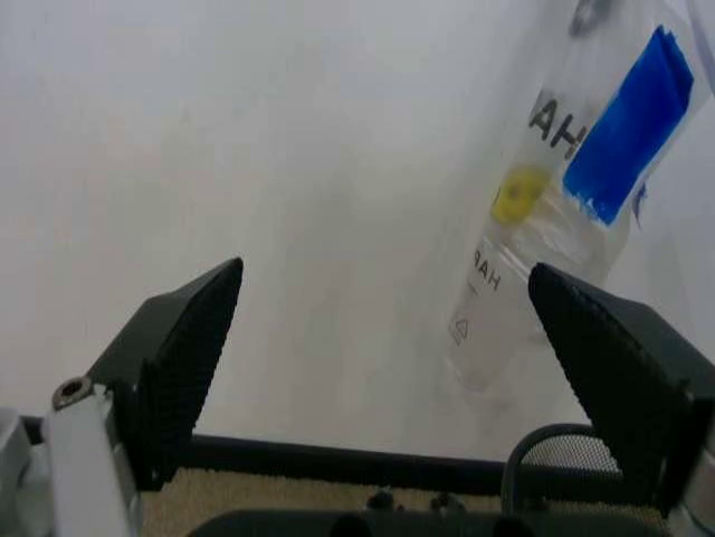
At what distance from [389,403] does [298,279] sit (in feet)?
0.673

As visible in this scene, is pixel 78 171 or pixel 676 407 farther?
pixel 78 171

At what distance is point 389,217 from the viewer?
47.9 cm

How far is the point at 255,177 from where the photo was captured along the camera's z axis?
462 millimetres

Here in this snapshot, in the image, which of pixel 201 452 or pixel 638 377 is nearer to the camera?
pixel 638 377

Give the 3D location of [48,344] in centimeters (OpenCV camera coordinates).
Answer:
(-45.4, 8.0, 53.0)

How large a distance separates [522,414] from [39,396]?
756 millimetres

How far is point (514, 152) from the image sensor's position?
45.4cm

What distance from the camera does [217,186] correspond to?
465mm

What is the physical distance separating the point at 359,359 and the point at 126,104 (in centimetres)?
39.3

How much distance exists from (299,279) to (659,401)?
451 mm

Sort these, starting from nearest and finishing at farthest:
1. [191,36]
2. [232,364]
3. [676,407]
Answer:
[676,407], [191,36], [232,364]

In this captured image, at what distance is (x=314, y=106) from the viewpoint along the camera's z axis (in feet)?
1.440

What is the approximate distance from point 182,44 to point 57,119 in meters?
0.176

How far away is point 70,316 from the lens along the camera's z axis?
1.694 feet

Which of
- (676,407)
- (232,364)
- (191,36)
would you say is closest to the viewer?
(676,407)

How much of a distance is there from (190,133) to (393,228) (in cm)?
27.2

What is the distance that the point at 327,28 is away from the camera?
16.32 inches

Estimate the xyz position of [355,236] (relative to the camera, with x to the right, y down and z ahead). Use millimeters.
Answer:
(1, -35, 486)

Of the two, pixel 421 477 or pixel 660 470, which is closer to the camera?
pixel 660 470

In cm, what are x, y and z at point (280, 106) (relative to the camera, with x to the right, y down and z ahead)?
(-9.0, -15.0, 43.8)

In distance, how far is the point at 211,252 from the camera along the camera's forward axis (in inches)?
19.29

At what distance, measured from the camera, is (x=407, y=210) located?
18.78 inches
